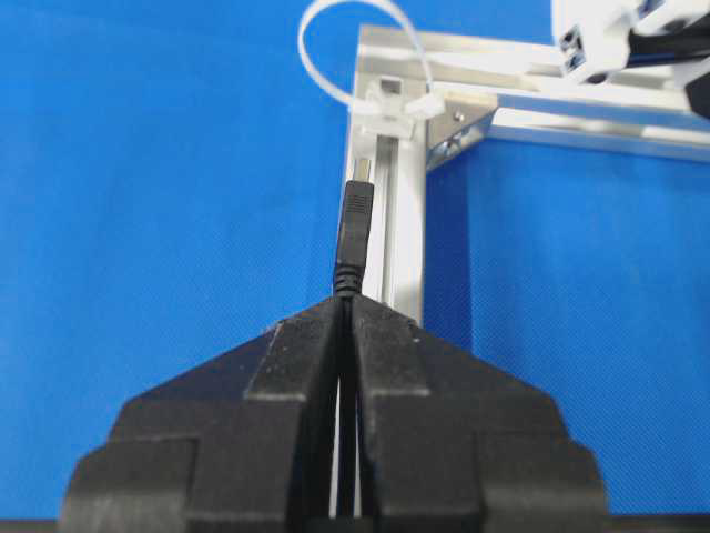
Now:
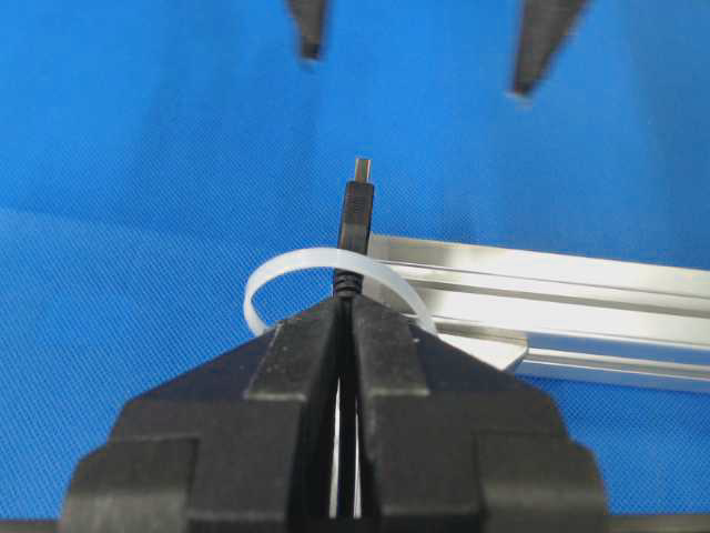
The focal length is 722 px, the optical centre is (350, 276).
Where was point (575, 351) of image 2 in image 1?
[534, 112]
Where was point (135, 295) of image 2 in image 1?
[207, 81]
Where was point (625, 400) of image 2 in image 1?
[573, 158]
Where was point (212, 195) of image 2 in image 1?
[260, 15]
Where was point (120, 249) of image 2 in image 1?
[193, 50]
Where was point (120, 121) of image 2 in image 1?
out of view
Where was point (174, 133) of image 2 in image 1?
out of view
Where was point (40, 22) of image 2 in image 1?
out of view
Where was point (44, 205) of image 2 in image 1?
[133, 19]
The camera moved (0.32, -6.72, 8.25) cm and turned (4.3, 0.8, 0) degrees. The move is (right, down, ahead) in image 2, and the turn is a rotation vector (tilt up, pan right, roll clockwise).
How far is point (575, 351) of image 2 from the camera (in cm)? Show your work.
Match in image 1: (534, 112)
Lens distortion: small
Without the rotation = (534, 112) rotated by (-4.3, -0.8, 0) degrees = (521, 169)
Disparity in y = 169 - 351 = -182 px
Pixels from centre = 169 - 276 = -107 px
Depth = (focal length * move down - pixels from centre * move ahead) / disparity = (722 * (-6.72) - (-107) * 8.25) / (-182) = (-4851.84 - (-882.75)) / (-182) = -3969.09 / (-182) = 21.8 cm
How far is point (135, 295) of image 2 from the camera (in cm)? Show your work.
Match in image 1: (207, 81)
Lens distortion: small
Without the rotation = (207, 81) rotated by (-4.3, -0.8, 0) degrees = (199, 138)
Disparity in y = 138 - 295 = -157 px
Pixels from centre = 138 - 276 = -138 px
Depth = (focal length * move down - pixels from centre * move ahead) / disparity = (722 * (-6.72) - (-138) * 8.25) / (-157) = (-4851.84 - (-1138.5)) / (-157) = -3713.34 / (-157) = 23.7 cm
